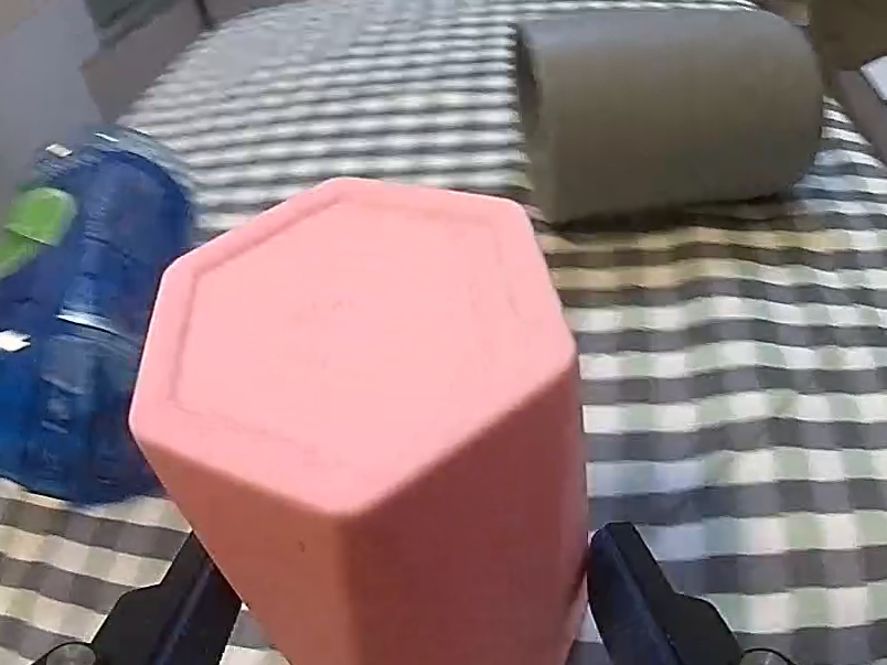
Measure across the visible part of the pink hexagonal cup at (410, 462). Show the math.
Physical span ≈ 5.2 cm
Endpoints: (161, 481), (582, 450)
Span in the image = √((582 - 161)² + (481 - 450)²) = 422 px
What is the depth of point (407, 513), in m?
0.071
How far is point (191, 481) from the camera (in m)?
0.075
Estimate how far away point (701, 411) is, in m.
0.168
